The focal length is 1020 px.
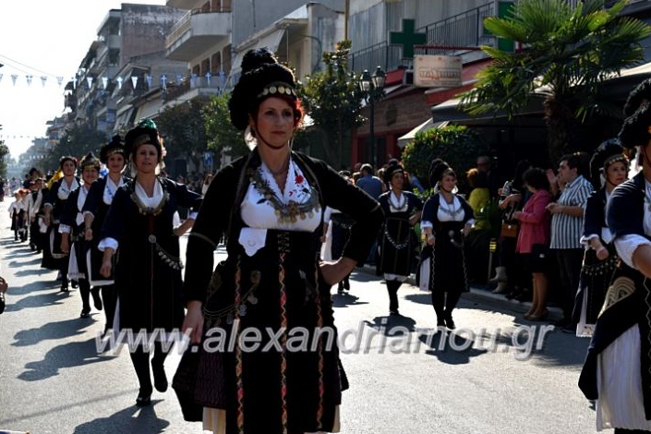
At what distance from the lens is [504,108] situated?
15533mm

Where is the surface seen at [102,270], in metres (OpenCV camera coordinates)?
(-1.58, 0.38, 7.23)

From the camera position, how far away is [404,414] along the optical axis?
680cm

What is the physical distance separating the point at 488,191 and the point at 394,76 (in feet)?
52.7

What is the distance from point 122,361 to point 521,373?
344 cm

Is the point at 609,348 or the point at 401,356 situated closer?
the point at 609,348

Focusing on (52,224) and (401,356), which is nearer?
(401,356)

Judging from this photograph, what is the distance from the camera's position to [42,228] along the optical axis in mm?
19732

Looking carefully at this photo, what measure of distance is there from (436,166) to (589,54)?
17.2ft

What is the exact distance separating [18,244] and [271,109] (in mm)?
25558

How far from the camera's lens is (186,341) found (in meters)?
4.23

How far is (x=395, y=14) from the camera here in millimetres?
32285

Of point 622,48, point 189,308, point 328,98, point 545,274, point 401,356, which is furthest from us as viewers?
point 328,98

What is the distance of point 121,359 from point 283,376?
17.0 feet

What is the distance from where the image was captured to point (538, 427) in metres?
6.46

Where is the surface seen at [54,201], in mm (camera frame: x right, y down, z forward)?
(-3895, -219, 14616)

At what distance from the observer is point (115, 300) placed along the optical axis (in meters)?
7.56

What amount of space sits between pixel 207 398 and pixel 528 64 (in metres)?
12.2

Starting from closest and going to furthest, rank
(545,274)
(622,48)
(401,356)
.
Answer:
1. (401,356)
2. (545,274)
3. (622,48)

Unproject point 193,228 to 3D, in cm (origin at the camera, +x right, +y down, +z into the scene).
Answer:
(-55, 5, 427)

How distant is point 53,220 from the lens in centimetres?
1533

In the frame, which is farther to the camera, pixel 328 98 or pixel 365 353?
pixel 328 98

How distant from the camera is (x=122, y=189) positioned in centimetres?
745
